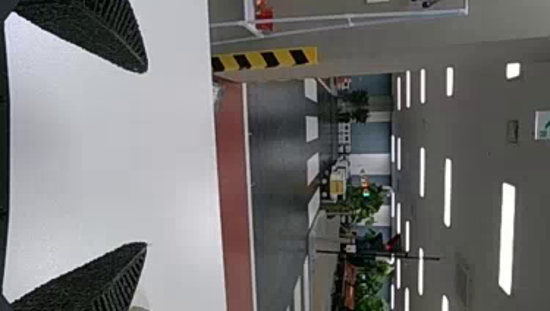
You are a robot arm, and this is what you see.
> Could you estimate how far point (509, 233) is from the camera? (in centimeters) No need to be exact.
The camera is 351 cm from point (509, 233).
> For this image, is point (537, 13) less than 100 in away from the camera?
yep
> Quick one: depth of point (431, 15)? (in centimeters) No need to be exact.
Its depth is about 165 cm.
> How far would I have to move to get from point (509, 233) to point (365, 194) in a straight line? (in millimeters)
Close to 5795 mm.
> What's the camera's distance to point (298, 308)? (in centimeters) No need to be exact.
Roughly 547 cm from the viewpoint.
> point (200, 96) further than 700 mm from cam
nope
